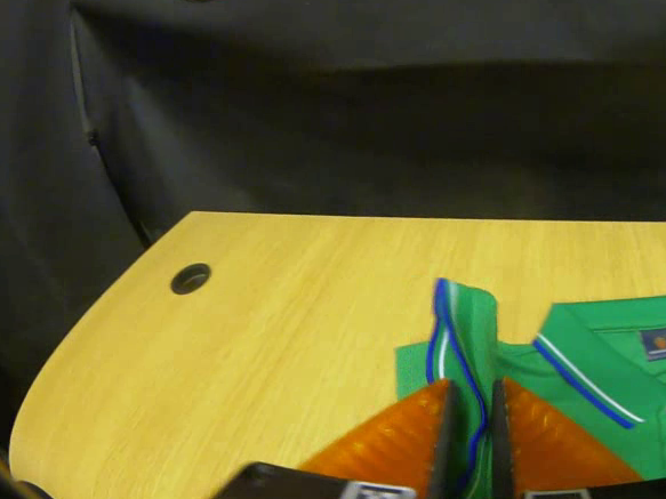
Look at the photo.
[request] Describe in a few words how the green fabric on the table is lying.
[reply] Partly lifted and bunched up
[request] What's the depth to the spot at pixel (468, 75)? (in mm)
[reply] Approx. 272 mm.
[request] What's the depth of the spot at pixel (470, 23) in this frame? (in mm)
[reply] Approx. 234 mm.
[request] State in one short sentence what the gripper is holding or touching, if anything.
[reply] The gripper is pinching a piece of green fabric with blue and white stripes.
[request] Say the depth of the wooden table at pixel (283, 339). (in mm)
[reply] Approx. 328 mm.
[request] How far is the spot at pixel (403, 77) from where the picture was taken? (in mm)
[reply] Approx. 302 mm.
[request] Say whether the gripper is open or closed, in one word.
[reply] Closed
